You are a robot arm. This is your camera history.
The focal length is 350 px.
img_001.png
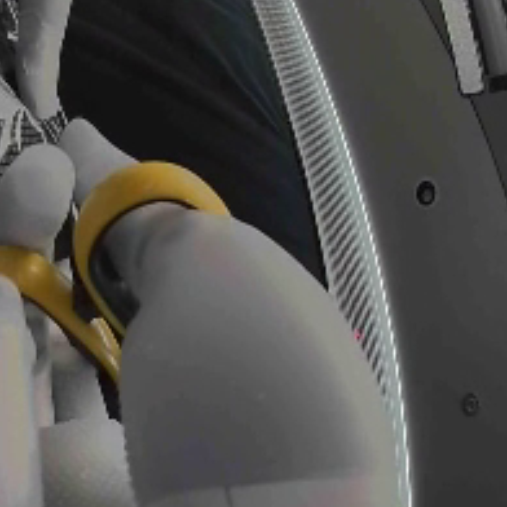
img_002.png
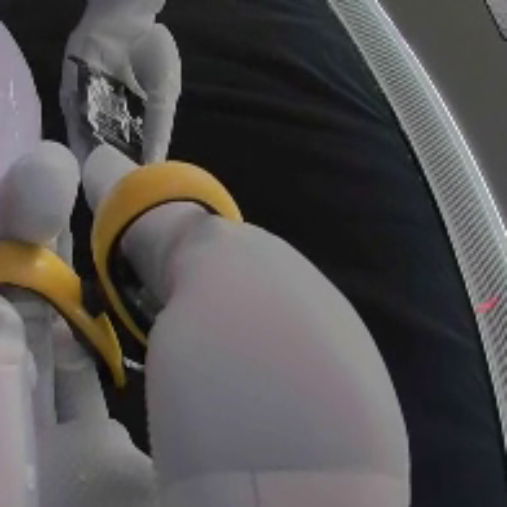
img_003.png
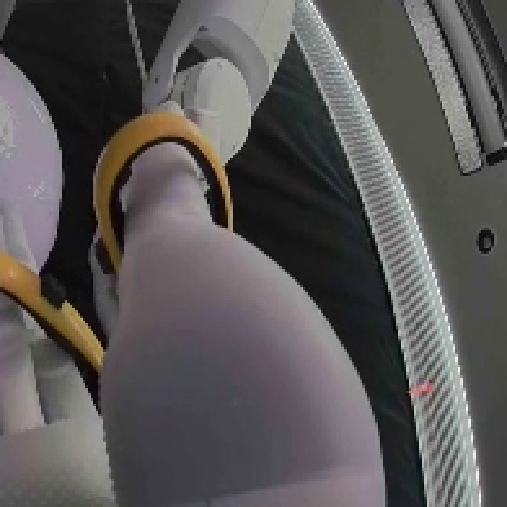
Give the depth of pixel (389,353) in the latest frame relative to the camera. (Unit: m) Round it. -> 1.5 metres
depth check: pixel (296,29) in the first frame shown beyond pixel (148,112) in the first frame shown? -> Yes
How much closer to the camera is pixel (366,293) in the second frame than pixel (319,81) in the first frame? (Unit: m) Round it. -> 0.5 metres
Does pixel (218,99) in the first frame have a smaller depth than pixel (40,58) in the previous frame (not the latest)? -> No
